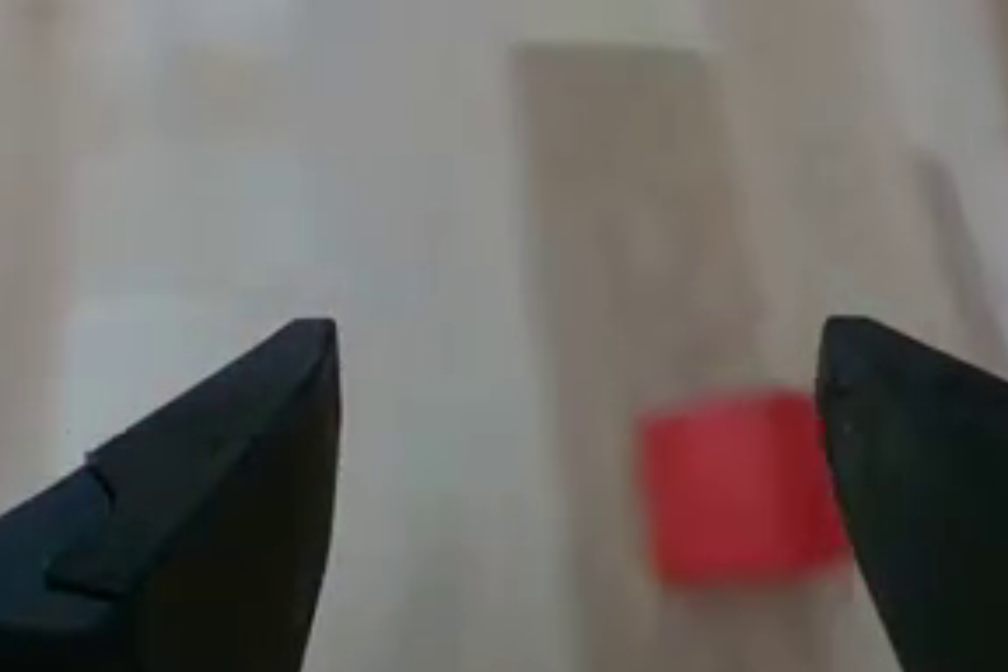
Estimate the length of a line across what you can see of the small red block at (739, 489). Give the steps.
Physical size ≈ 3.2 cm
Opposite edges: (724, 396), (755, 583)
Size in pixels = √((755 − 724)² + (583 − 396)²) = 190 px
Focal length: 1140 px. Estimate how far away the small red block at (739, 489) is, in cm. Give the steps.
Distance = focal length × physical size ÷ size in pixels = 1140 × 3.2 ÷ 190 = 19.2 cm
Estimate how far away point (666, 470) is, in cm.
20.4
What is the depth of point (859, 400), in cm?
9.6
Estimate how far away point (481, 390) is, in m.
0.21
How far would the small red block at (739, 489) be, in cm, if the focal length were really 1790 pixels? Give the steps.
Distance = focal length × physical size ÷ size in pixels = 1790 × 3.2 ÷ 190 = 30.1 cm
